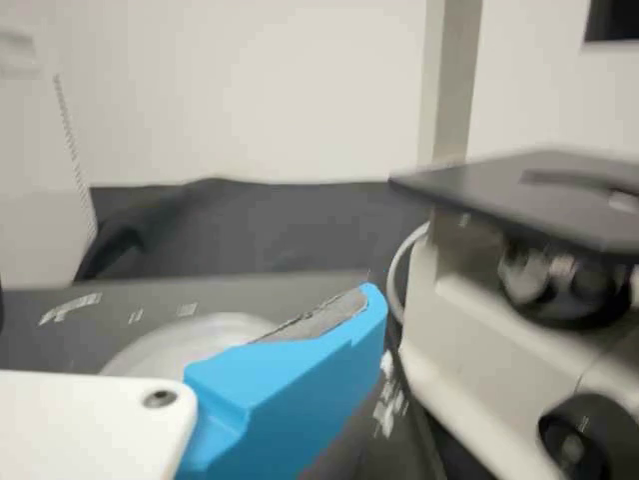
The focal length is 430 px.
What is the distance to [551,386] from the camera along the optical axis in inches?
9.95

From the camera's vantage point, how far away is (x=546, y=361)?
253 millimetres

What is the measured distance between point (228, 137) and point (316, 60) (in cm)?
22.5

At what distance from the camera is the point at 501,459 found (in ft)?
0.944

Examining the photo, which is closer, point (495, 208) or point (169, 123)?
point (495, 208)

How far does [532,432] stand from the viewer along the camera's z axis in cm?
27.1

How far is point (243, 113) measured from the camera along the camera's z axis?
2.773 ft

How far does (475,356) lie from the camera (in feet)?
1.010

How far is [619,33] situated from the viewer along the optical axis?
251mm

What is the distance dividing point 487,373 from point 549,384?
49 mm

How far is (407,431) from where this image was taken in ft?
0.491

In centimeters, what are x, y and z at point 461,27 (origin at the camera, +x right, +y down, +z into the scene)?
(11.7, -17.1, 35.3)

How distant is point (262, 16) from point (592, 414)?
0.773 metres

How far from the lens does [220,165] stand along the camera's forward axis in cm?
89.2

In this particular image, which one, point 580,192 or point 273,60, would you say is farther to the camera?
point 273,60

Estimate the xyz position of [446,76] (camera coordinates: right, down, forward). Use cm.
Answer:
(10.8, -13.5, 35.9)

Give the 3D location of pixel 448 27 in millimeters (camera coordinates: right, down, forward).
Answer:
(106, -169, 348)

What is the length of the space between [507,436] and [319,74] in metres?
0.682

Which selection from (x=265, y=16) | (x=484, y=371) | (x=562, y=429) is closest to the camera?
(x=562, y=429)

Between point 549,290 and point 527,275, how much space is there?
1.7 cm

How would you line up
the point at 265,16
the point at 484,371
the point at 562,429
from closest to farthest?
the point at 562,429 < the point at 484,371 < the point at 265,16

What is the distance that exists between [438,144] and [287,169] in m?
0.540

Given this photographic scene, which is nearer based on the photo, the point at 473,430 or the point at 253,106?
the point at 473,430
